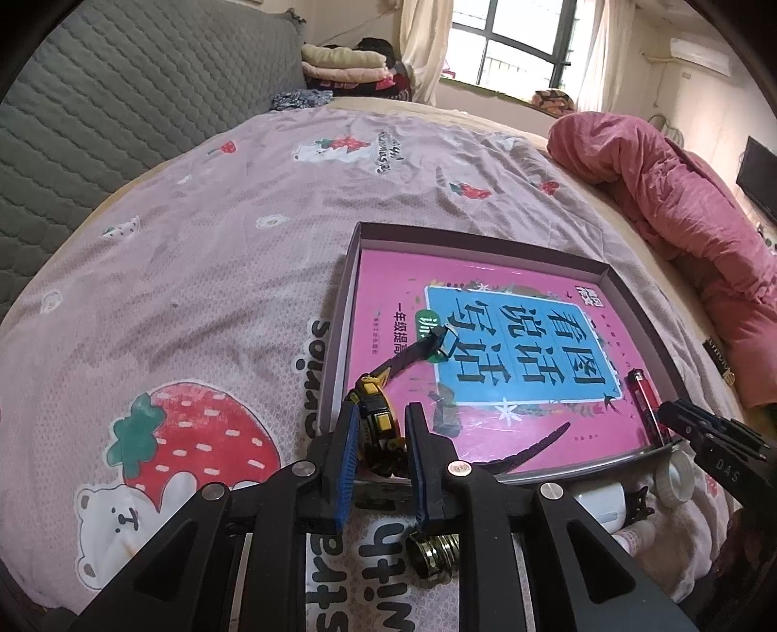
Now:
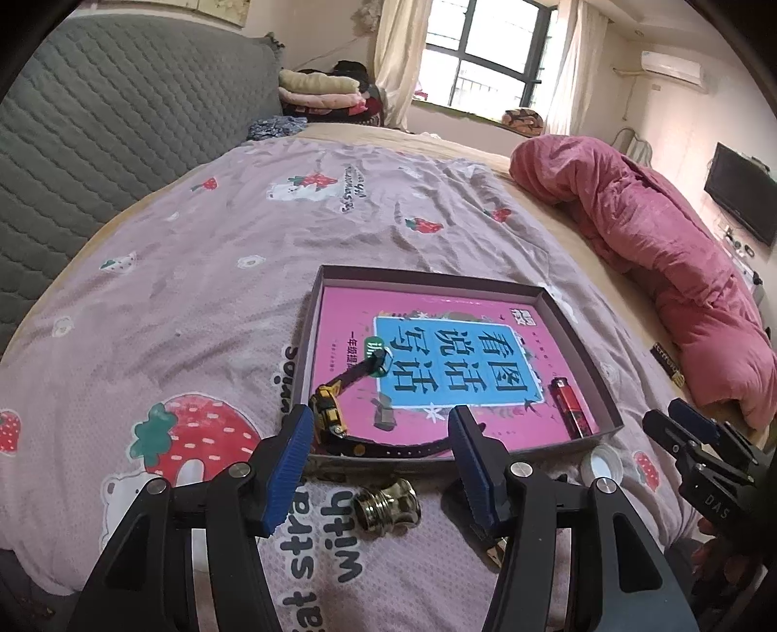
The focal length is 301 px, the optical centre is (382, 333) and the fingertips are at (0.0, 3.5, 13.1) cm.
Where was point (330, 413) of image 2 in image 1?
[380, 420]
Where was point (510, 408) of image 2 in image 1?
[590, 405]
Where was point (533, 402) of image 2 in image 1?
[613, 398]
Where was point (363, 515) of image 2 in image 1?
[420, 558]
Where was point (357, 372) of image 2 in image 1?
[410, 355]
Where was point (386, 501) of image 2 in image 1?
[455, 542]
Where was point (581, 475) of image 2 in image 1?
[656, 485]
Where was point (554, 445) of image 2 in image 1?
[634, 450]
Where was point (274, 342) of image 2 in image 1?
[298, 315]
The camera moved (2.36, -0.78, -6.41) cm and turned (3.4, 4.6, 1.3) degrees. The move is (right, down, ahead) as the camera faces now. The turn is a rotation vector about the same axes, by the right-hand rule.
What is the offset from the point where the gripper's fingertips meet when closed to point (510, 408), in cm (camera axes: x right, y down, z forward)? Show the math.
Same point in image 1: (590, 405)
Lens distortion: too large to triangulate
Depth by eye: about 25.0 cm
Right of the camera: about 11.6 cm
Down from the camera: about 6.8 cm
From the fingertips = (right, down, depth) - fingertips = (11.6, 6.8, 25.0) - (0.0, 3.5, 13.1) = (11.6, 3.3, 11.9) cm
Between the fingers? no
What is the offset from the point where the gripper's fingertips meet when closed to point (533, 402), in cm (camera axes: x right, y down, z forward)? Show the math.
Same point in image 1: (613, 398)
Lens distortion: too large to triangulate
Depth by eye: about 25.8 cm
Right of the camera: about 14.5 cm
Down from the camera: about 6.7 cm
From the fingertips = (right, down, depth) - fingertips = (14.5, 6.7, 25.8) - (0.0, 3.5, 13.1) = (14.5, 3.2, 12.7) cm
Between the fingers? no
